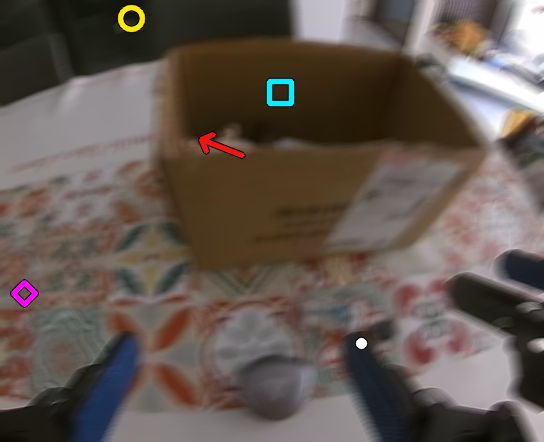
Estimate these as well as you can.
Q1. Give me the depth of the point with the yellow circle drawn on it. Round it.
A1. The depth is 111 centimeters.

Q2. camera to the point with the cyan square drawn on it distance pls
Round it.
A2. It's roughly 29 centimeters from the lens.

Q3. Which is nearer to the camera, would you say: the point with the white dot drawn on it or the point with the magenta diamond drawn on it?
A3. The closer one is the point with the white dot drawn on it.

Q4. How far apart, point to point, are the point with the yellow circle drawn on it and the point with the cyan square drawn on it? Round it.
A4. Just about 136 centimeters.

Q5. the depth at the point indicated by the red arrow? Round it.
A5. It's about 32 centimeters away.

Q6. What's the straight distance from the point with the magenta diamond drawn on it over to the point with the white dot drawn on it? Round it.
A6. Looks like 34 centimeters.

